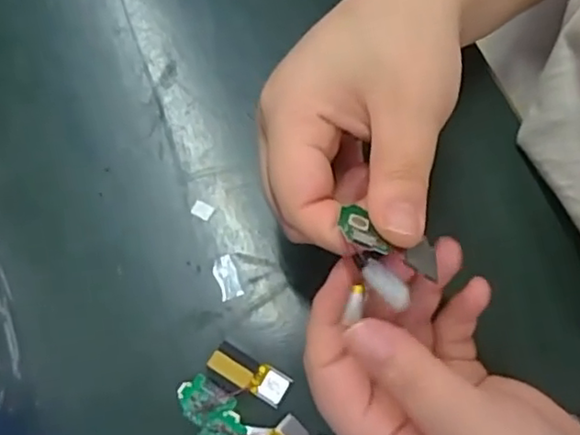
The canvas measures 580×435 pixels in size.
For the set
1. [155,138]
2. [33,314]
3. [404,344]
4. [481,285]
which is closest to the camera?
[404,344]

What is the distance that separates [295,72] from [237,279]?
0.391 ft

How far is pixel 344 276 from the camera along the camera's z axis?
235mm

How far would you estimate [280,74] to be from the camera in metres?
0.231

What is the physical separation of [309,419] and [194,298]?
79 mm

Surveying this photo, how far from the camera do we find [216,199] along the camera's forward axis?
0.326 m

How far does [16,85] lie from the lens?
34.9 centimetres

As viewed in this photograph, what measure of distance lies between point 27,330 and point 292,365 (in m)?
0.126

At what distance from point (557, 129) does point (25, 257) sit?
0.264 metres

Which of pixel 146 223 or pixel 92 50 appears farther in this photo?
pixel 92 50

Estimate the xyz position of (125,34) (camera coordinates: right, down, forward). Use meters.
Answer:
(-0.091, -0.101, 0.352)

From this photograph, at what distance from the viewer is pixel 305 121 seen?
0.224 metres

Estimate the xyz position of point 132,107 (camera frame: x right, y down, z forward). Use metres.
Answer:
(-0.084, -0.058, 0.339)

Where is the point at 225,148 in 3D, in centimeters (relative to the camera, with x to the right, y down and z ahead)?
(-3.4, -3.6, 33.4)

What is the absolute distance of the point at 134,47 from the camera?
35.0 cm

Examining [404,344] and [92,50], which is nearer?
[404,344]

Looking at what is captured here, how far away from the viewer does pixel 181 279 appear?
0.309 m

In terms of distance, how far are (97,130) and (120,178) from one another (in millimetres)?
31

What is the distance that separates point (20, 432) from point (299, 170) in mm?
178

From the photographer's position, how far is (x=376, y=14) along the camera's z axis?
235 millimetres

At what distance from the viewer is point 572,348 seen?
0.305m

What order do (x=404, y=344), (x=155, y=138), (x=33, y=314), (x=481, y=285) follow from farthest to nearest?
(x=155, y=138), (x=33, y=314), (x=481, y=285), (x=404, y=344)

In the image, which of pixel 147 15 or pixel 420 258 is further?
pixel 147 15
